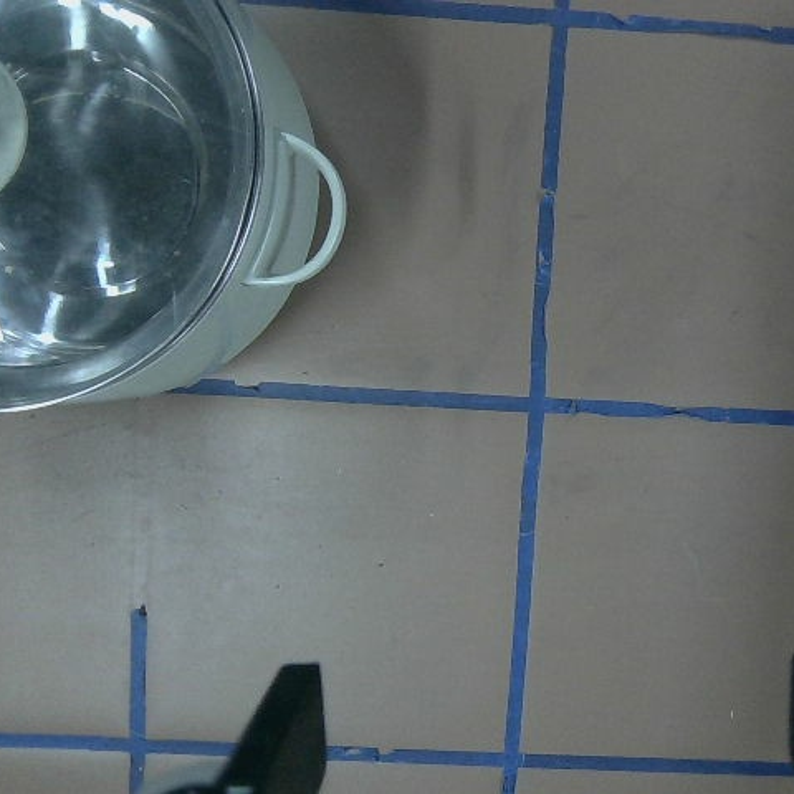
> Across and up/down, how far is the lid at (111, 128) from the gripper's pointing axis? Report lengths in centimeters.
left 21.8 cm and up 17.8 cm
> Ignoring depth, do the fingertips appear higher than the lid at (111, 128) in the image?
no
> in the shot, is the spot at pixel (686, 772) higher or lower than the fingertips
lower
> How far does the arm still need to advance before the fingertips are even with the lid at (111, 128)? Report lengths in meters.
0.266 m
